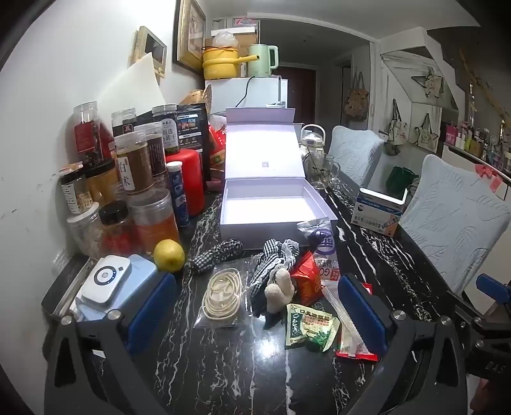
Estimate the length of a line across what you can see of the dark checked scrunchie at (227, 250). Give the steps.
Actual span ≈ 9.8 cm
Edges: (190, 266), (242, 244)
Span in pixels = √((242 - 190)² + (266 - 244)²) = 56 px
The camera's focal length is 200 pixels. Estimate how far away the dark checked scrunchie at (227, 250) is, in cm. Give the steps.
Depth = focal length × actual span / span in pixels = 200 × 9.8 / 56 = 35.0 cm
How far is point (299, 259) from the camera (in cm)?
27.7
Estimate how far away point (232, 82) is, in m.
0.980
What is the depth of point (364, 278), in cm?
29.0
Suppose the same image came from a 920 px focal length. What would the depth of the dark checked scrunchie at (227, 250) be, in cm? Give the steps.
Depth = focal length × actual span / span in pixels = 920 × 9.8 / 56 = 161.0 cm
